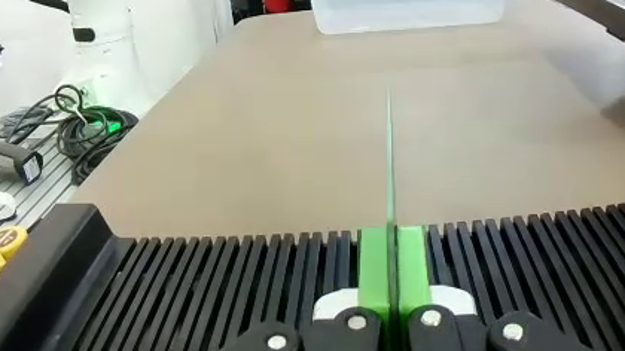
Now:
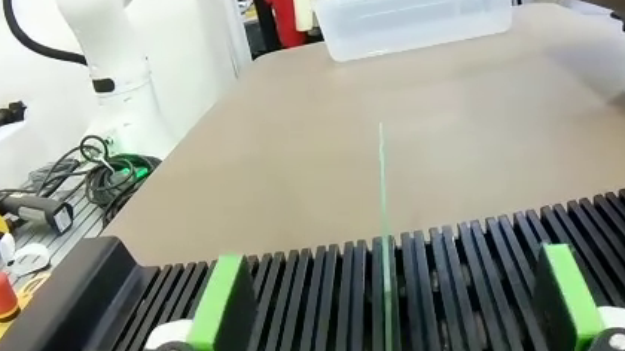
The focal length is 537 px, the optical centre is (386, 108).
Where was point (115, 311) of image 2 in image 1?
[89, 284]
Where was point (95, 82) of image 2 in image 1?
[76, 30]
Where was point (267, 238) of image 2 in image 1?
[245, 218]
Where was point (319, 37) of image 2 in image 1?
[304, 5]
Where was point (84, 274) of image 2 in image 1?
[59, 243]
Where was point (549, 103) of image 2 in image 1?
[538, 104]
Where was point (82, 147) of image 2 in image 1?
[57, 96]
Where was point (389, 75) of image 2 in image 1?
[376, 54]
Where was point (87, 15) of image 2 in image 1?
out of view
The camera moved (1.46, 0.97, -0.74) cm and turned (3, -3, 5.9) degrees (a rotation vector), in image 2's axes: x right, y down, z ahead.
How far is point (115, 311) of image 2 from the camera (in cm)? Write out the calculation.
Match in image 1: (89, 284)
Lens distortion: too large to triangulate
Depth ≈ 24.9 cm
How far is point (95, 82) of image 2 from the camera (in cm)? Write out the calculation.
Match in image 1: (76, 30)
Lens distortion: too large to triangulate
Depth ≈ 87.0 cm
